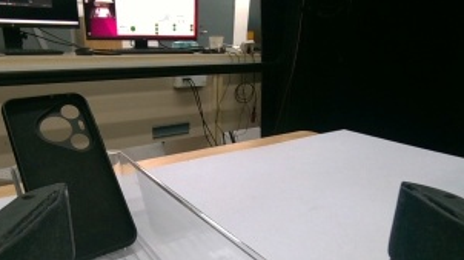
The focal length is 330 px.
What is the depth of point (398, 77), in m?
1.232
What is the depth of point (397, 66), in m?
1.230
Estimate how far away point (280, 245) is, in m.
0.311
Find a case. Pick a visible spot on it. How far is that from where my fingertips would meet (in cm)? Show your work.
Where the fingertips would meet: pixel (223, 197), depth ≈ 11.4 cm
Case: pixel (74, 177), depth ≈ 30.4 cm
Forward = object depth - fingertip depth = 30.4 - 11.4 = 19.0 cm
Right of the fingertips ≈ -11.9 cm
Down from the fingertips ≈ -0.5 cm
Total distance = √(forward² + right² + down²) = √(19.0² + (-11.9)² + (-0.5)²) = 22.4 cm
